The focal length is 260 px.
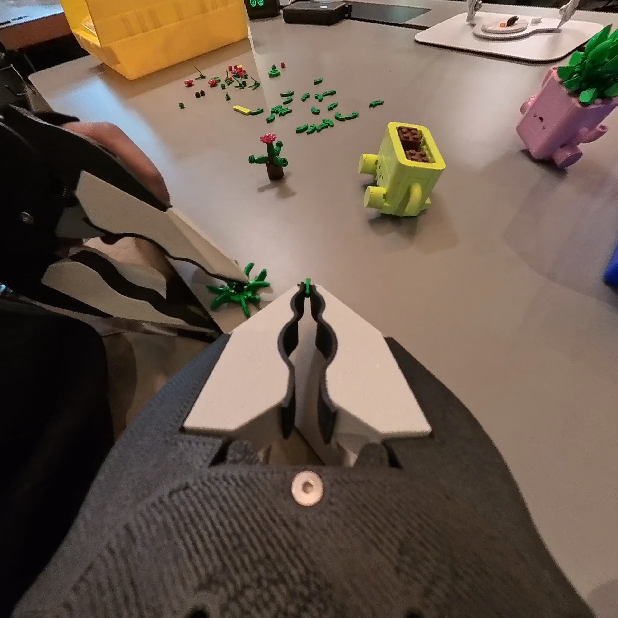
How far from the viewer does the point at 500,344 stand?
0.152 meters

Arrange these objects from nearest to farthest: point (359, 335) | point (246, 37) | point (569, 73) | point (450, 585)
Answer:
point (450, 585)
point (359, 335)
point (569, 73)
point (246, 37)

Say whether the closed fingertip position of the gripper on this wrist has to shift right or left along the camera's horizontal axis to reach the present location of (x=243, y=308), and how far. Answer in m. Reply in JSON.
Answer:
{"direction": "left", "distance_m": 0.046}

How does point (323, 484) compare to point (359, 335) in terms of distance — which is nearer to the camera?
point (323, 484)

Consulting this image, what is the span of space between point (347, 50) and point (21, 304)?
57.9 centimetres

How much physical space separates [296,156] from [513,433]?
0.300 m

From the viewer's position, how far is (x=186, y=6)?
0.454m

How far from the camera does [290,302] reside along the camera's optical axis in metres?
0.114

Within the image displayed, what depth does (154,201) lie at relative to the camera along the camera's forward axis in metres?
0.143

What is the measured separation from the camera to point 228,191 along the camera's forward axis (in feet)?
0.862

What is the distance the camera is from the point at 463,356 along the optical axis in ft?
0.494

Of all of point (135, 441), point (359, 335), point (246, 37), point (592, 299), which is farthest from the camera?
point (246, 37)

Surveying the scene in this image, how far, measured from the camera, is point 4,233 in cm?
13.5

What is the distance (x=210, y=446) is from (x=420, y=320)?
0.143 metres

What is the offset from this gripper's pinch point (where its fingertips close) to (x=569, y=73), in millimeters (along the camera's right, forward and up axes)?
(196, 43, 163)

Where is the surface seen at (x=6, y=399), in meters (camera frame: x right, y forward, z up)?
(-0.149, 0.128, -0.045)

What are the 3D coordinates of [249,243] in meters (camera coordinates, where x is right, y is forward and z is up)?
(-0.050, 0.220, 0.056)

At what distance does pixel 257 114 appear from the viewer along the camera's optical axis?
0.350 metres

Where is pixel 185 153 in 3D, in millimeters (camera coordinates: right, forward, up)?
(-150, 314, 189)

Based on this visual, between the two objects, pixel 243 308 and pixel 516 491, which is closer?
pixel 516 491

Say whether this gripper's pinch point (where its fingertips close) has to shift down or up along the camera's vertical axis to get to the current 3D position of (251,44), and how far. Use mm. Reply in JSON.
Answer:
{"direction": "up", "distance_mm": 514}

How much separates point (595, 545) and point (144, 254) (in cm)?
32.6

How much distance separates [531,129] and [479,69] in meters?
0.206

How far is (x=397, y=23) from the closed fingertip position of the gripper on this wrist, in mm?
653

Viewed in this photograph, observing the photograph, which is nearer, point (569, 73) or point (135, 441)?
point (135, 441)

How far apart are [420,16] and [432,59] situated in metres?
0.223

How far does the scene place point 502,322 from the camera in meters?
0.159
